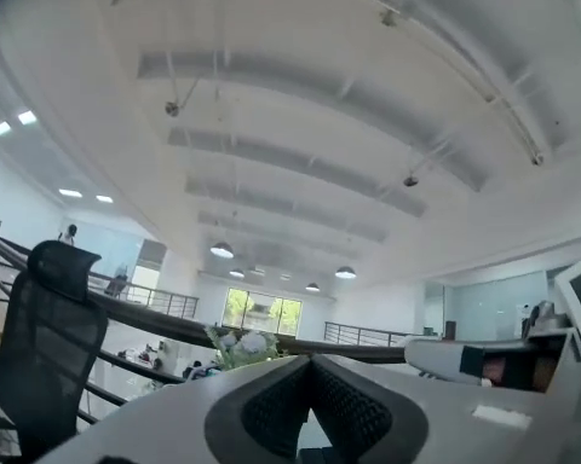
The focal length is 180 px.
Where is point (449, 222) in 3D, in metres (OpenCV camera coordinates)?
(2.999, -0.282, 2.765)

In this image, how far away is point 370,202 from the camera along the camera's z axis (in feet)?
11.981

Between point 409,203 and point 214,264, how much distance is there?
6021 mm

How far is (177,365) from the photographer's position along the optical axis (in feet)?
14.820

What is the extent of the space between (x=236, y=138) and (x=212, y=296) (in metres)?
5.215

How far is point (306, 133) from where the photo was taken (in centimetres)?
272.6

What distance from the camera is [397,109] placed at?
75.49 inches

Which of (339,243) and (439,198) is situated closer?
(439,198)

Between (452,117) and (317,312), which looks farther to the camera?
(317,312)

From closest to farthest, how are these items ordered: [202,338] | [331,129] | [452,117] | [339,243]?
[202,338] → [452,117] → [331,129] → [339,243]

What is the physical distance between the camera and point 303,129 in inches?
105.85

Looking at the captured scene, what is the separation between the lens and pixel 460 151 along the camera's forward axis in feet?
6.332

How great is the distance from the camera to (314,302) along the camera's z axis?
677.5cm

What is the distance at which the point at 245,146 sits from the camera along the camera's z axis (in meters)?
3.264

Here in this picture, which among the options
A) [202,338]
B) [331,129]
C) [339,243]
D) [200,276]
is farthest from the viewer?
[200,276]

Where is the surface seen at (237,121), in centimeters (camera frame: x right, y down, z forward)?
(-85.4, -177.8, 275.9)

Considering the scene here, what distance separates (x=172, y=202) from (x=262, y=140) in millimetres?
2629

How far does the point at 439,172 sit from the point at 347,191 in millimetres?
1725

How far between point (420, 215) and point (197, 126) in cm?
466.1

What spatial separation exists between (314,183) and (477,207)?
3.066 metres

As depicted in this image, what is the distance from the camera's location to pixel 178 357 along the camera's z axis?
15.309ft

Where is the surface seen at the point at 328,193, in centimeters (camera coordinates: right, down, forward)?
(78.8, -81.6, 380.3)

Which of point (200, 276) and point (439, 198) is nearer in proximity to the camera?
point (439, 198)
